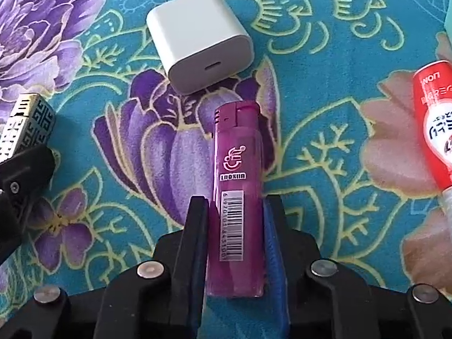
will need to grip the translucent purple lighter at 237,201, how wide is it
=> 1.8 cm
